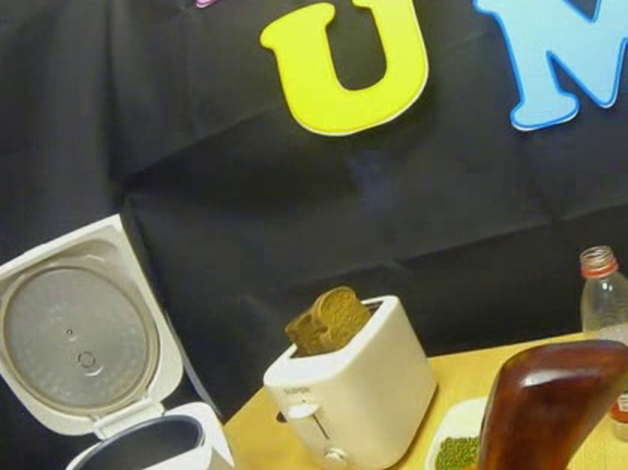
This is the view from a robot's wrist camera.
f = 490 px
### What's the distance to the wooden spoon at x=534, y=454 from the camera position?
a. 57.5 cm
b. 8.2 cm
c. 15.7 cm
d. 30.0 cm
b

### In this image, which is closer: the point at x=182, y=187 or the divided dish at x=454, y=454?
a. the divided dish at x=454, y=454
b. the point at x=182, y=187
a

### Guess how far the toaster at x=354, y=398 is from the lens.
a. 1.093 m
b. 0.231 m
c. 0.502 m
c

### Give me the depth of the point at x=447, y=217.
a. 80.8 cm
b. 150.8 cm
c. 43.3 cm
a

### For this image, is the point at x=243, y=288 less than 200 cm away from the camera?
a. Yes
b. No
a

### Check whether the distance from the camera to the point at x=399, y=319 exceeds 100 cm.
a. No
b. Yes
a

